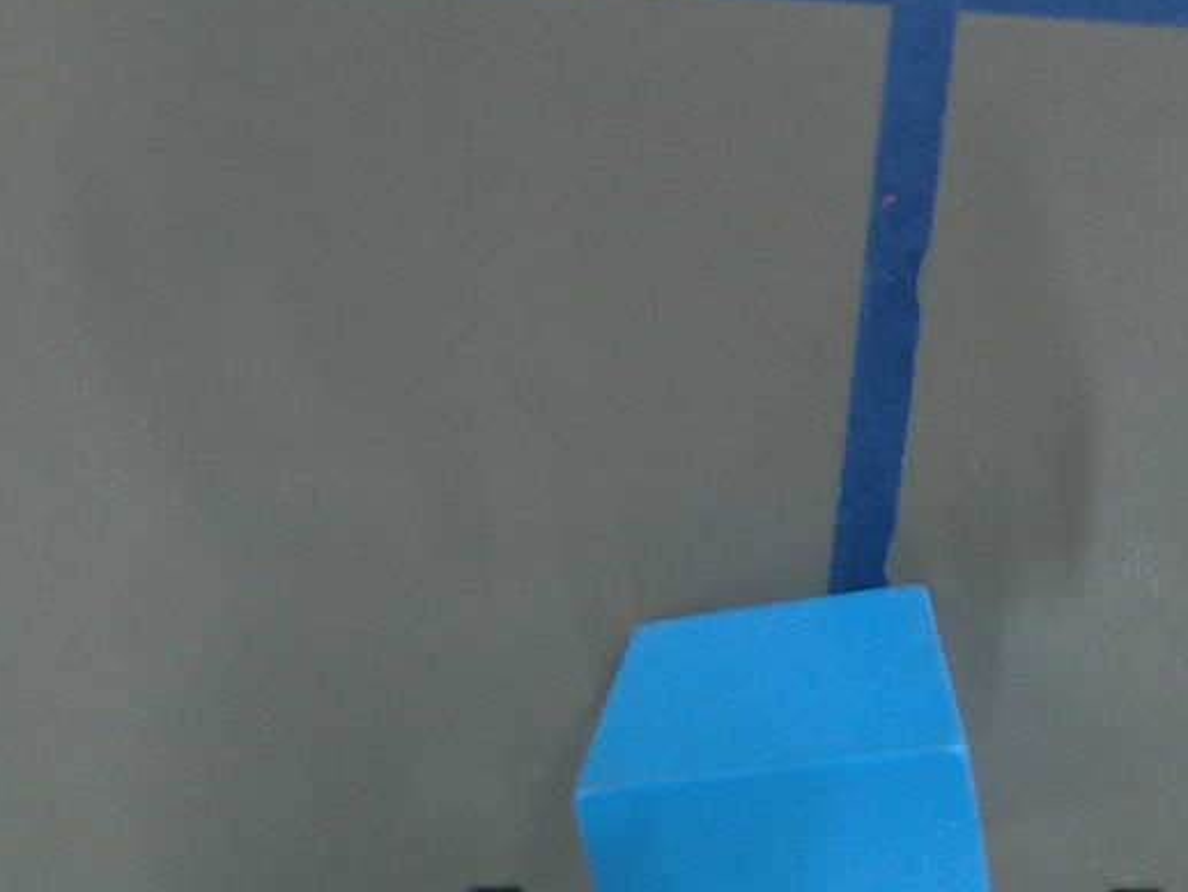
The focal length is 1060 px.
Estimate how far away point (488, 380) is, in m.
0.174
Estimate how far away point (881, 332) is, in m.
0.167
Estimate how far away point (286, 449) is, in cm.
17.8
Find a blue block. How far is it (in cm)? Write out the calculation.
Position in the image: (780, 748)
Opposite edges: (578, 787), (963, 736)
Size in the image = sqrt((963 - 578)^2 + (787 - 736)^2) = 388 px
True size: about 4.7 cm
Depth = focal length * true size / size in the image = 1060 * 4.7 / 388 = 12.8 cm
